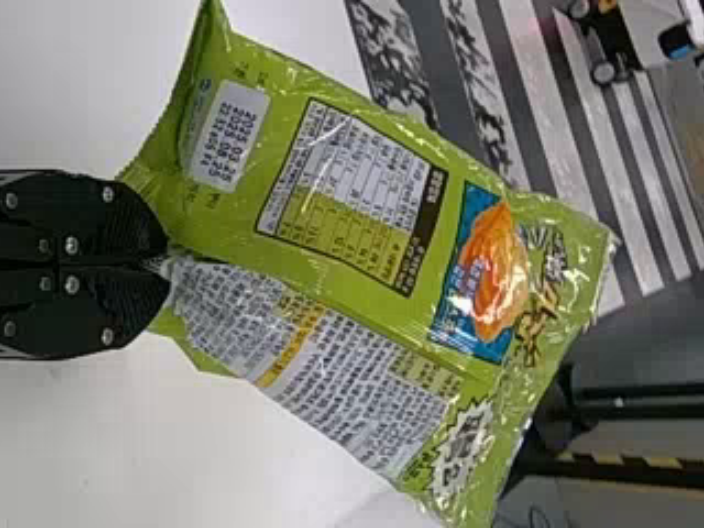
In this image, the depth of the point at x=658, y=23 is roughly 3.56 meters.
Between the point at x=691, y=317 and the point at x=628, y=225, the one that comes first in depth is the point at x=628, y=225.
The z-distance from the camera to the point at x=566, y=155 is 3.12 meters.
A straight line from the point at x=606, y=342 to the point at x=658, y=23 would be 2.41 meters long.
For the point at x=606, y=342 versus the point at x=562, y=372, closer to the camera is the point at x=562, y=372.
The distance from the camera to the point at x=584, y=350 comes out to 2.60 meters.
